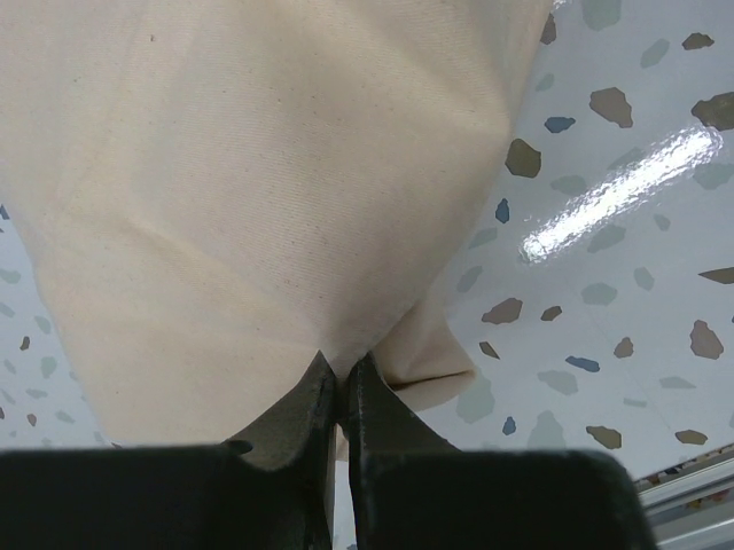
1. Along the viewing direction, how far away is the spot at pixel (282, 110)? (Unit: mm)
140mm from the camera.
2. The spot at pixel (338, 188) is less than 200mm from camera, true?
yes
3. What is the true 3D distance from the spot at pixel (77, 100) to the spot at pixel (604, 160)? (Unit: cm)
Just about 22.0cm.
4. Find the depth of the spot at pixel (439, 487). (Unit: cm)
3.2cm, roughly.
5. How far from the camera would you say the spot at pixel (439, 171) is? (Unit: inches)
The depth is 5.5in.
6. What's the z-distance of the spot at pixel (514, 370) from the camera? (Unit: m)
About 0.230m from the camera.
